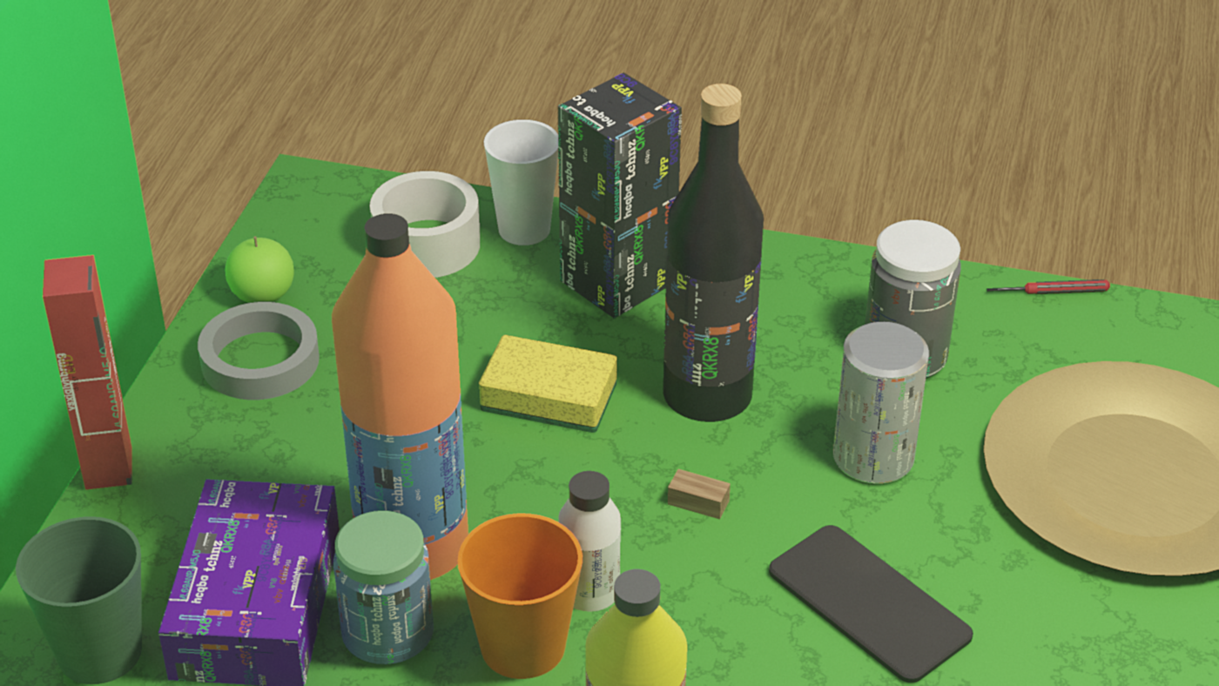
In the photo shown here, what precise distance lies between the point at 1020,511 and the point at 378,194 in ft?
2.132

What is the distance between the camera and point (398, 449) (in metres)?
1.524

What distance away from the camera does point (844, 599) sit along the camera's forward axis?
5.231ft

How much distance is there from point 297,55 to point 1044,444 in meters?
2.444

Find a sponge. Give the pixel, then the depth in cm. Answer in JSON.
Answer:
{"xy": [548, 383], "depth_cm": 174.3}

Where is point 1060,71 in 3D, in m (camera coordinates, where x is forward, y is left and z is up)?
(3.867, -0.829, 0.498)

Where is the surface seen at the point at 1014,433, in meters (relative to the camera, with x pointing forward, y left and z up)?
(1.728, -0.332, -0.074)

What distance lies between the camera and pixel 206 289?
1.885 meters

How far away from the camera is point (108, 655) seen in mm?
1518

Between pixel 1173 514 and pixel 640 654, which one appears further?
pixel 1173 514

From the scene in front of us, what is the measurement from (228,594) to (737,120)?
0.517 metres

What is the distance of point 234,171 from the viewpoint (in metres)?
3.623

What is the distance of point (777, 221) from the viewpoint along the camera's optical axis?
11.555ft

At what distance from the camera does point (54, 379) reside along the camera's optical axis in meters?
2.012

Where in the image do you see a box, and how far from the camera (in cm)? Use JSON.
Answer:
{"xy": [88, 371], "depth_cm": 161.3}

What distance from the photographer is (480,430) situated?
68.76 inches

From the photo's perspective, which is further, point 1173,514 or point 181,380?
point 181,380

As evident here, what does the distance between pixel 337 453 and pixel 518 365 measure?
6.57 inches

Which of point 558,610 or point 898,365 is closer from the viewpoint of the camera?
point 558,610
